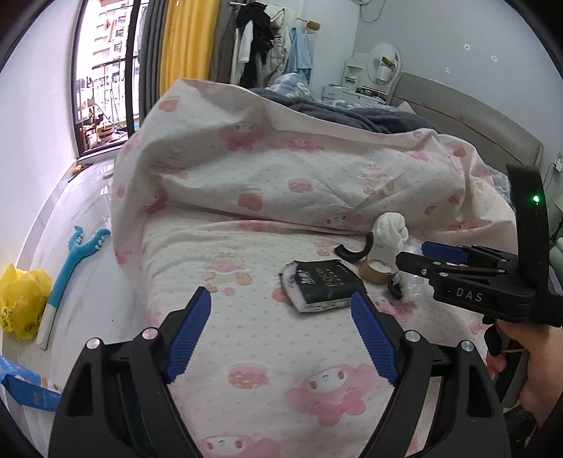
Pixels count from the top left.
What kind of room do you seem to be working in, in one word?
Bedroom
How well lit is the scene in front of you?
It is brightly lit, with daylight coming in through the doorway or window at the upper left.
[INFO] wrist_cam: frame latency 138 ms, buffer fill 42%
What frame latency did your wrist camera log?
138 ms
Can you tell how far the bed at (x=267, y=338) is from the camera?
I'd say 15.8 centimeters.
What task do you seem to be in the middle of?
Picking up small items with the gripper
